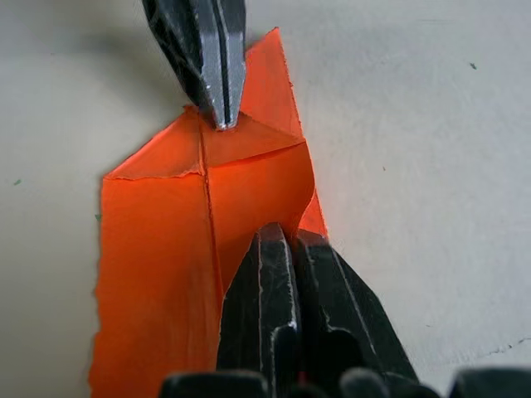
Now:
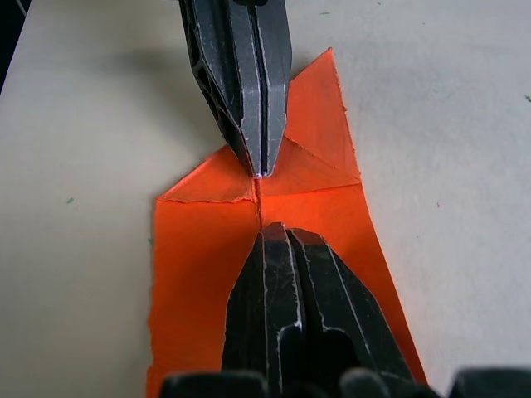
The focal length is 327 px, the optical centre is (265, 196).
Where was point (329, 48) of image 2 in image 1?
[276, 27]
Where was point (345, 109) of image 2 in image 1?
[291, 84]
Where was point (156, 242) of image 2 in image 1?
[101, 216]
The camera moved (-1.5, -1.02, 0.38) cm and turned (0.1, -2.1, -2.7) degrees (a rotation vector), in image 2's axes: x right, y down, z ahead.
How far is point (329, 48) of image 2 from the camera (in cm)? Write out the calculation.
Same point in image 1: (276, 27)
Lens distortion: small
With the camera's turn undone = (276, 27) rotated by (-0.1, 2.1, 2.7) degrees = (296, 28)
Shift in x = 296 - 329 = -33 px
Pixels from centre = 296 - 265 = 31 px
Depth = (focal length * move right - pixels from centre * move ahead) / shift = (327 * (-1.5) - 31 * 0.38) / (-33) = (-490.5 - 11.78) / (-33) = -502.28 / (-33) = 15.2 cm
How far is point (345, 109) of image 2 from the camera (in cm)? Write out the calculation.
Same point in image 1: (291, 84)
Lens distortion: small
With the camera's turn undone = (291, 84) rotated by (-0.1, 2.1, 2.7) degrees = (308, 86)
Shift in x = 308 - 345 = -37 px
Pixels from centre = 308 - 265 = 43 px
Depth = (focal length * move right - pixels from centre * move ahead) / shift = (327 * (-1.5) - 43 * 0.38) / (-37) = (-490.5 - 16.34) / (-37) = -506.84 / (-37) = 13.7 cm
